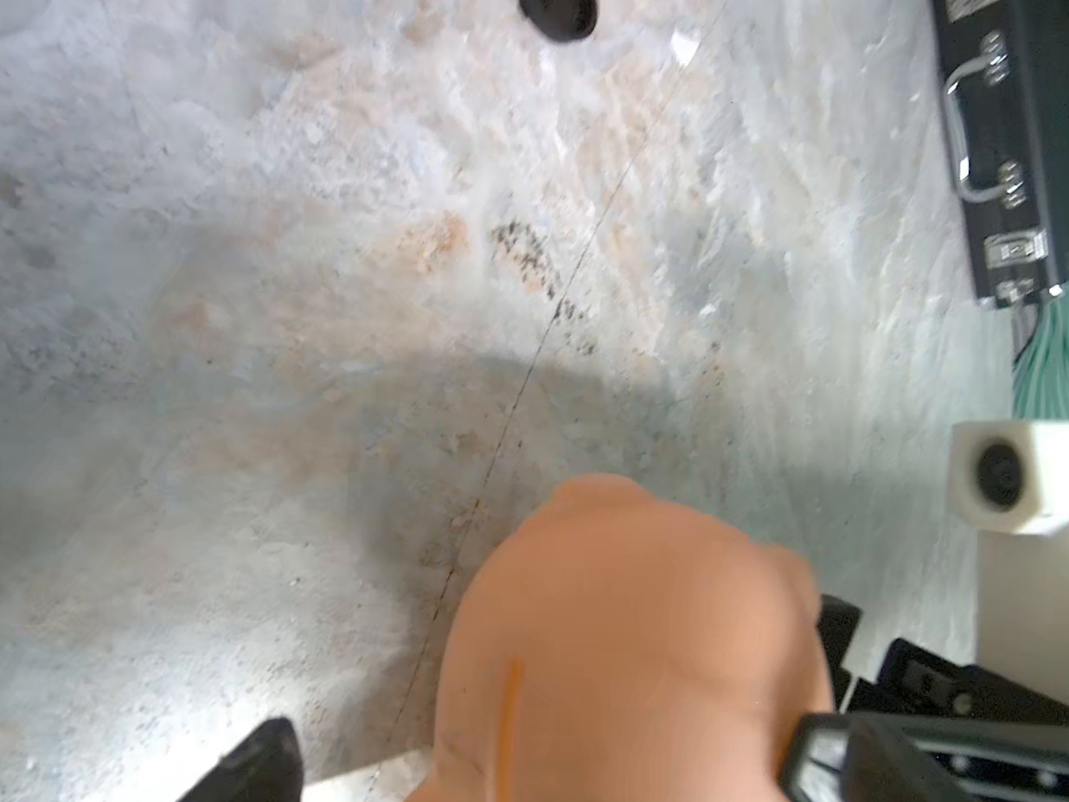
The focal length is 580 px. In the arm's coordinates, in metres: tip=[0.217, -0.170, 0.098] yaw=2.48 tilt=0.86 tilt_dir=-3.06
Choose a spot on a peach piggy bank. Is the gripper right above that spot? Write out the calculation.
Peach piggy bank: pixel (631, 674)
Where the gripper would land: (357, 614)
Offset right in the image ≈ 0.028 m
Offset up in the image ≈ -0.001 m
Image right, in the arm's axes = (cos(yaw), sin(yaw)) = (cos(2.48), sin(2.48)) = (-0.789, 0.614)
Image up, in the arm's axes = (-sin(yaw), cos(yaw)) = (-0.614, -0.789)
Move = offset right × image right + offset up × image up = 0.028 × (-0.789, 0.614) + (-0.001) × (-0.614, -0.789) = (-0.021, 0.018) m
New position = tip + move = (0.217, -0.170) + (-0.021, 0.018) = (0.196, -0.152) m
Length of the move = √((-0.021)² + 0.018²) = 0.028 m
Lined up (within 0.02 m)? 0.028 ≥ 0.02, so no
